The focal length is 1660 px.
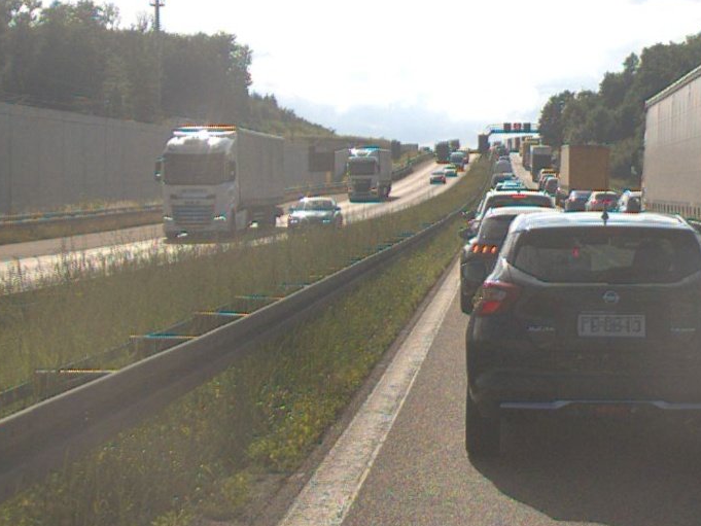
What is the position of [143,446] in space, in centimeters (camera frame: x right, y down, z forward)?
(-104, 89, 871)

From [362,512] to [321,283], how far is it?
8.01 meters

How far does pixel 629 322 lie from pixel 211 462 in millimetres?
2516

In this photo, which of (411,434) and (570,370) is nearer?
(570,370)

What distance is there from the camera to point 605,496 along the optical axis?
344 inches

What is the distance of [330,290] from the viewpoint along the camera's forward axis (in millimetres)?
17657

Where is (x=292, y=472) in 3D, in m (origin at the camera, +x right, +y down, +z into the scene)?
(-0.33, 1.16, 9.80)

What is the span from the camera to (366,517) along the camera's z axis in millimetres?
8204

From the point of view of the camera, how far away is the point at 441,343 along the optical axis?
18051 millimetres

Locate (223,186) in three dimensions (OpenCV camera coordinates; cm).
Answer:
(-482, -280, 6491)

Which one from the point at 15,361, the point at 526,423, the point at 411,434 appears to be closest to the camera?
the point at 15,361

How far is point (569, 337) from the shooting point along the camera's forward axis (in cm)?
970

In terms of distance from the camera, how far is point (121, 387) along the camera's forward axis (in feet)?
25.8

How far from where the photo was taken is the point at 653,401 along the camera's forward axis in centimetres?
952

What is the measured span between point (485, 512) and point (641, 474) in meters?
1.45

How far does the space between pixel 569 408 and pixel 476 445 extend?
29.7 inches

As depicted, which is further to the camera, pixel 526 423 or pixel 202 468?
pixel 526 423

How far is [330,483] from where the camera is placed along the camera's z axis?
934cm

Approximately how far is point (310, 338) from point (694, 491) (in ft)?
16.1

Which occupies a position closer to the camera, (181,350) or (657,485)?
(657,485)

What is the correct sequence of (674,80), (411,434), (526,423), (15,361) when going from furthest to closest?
(674,80)
(411,434)
(526,423)
(15,361)

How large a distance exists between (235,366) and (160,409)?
2.63 m

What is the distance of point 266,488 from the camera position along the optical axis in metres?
9.16
